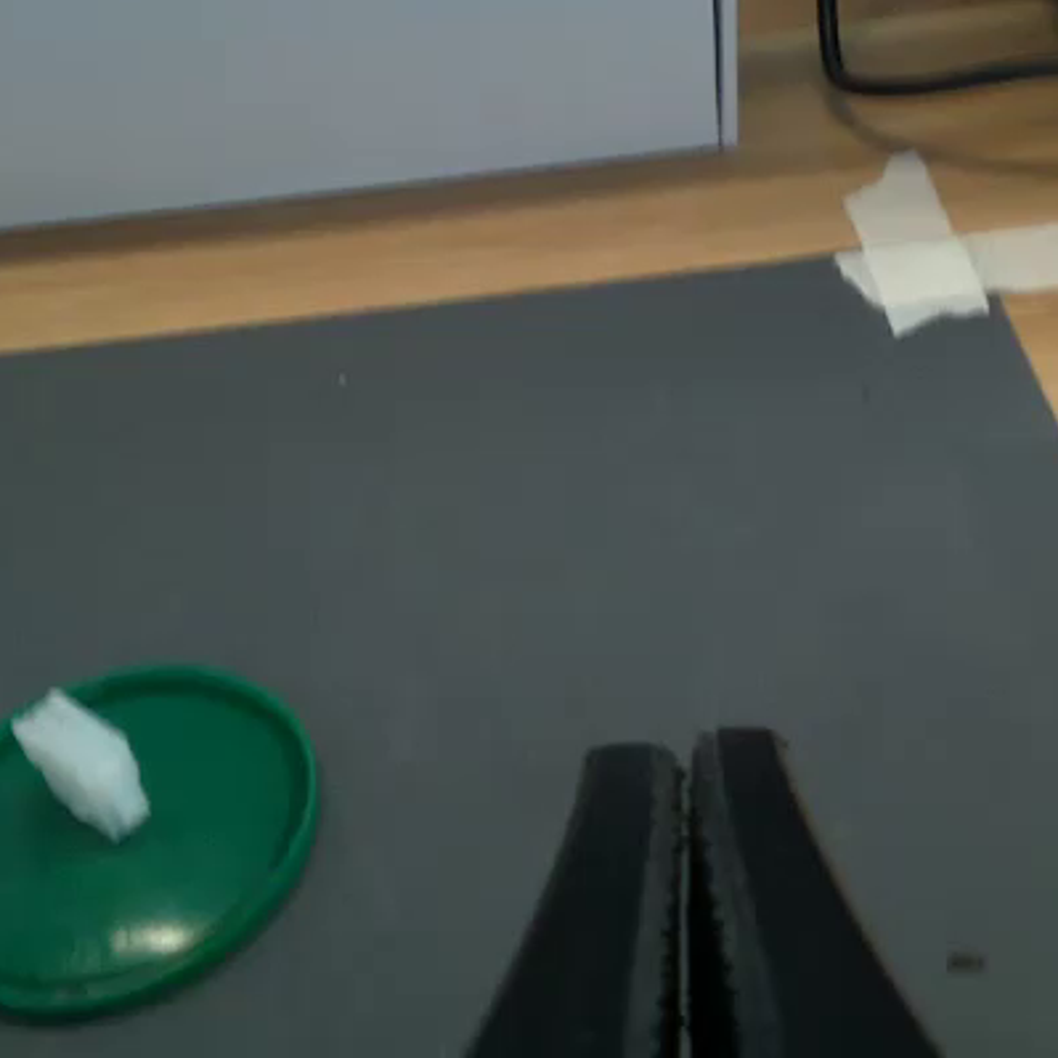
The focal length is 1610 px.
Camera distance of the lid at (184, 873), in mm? 343 mm.
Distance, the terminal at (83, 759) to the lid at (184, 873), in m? 0.033 m.
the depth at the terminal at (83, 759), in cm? 34.8 cm.
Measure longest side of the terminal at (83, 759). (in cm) 3.5 cm.
